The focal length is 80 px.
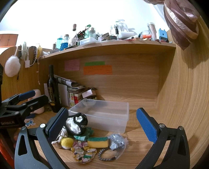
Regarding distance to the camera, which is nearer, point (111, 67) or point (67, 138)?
point (67, 138)

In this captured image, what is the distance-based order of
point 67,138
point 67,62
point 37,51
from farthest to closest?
point 67,62
point 37,51
point 67,138

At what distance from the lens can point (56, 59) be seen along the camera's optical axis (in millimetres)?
481

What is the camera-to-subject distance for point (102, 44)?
27.8 centimetres

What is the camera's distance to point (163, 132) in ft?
0.16

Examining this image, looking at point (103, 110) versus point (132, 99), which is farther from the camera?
point (132, 99)

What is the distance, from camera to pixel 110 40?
0.27m

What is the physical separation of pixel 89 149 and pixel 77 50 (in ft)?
1.28

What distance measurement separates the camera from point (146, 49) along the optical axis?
0.31m

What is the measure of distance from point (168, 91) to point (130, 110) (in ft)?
0.80

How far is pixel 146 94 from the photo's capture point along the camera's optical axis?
46.4 centimetres

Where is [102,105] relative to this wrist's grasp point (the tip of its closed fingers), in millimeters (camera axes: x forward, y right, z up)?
(303, -4, -73)

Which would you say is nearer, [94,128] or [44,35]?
[94,128]

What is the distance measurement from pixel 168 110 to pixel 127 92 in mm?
280

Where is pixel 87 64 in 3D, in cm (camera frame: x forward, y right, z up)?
(52.9, -10.3, 14.6)

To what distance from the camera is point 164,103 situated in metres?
0.32

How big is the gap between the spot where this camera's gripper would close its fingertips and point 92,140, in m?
0.15

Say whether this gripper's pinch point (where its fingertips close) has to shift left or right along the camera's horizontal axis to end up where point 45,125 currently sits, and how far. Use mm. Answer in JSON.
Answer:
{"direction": "left", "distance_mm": 60}

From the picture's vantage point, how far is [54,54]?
1.113 feet

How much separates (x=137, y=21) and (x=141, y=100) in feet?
1.80

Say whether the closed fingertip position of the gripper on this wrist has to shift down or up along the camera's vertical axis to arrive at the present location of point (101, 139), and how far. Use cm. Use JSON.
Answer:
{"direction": "down", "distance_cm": 12.8}

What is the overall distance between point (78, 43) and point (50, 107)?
0.45m

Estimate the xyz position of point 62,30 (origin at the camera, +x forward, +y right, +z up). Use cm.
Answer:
(53.3, -36.5, 49.7)

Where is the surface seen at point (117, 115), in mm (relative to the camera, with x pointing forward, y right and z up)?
(408, 79, -158)

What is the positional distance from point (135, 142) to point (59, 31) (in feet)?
3.05

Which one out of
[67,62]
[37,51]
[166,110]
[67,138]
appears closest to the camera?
[67,138]

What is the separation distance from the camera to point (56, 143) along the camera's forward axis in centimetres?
18.0
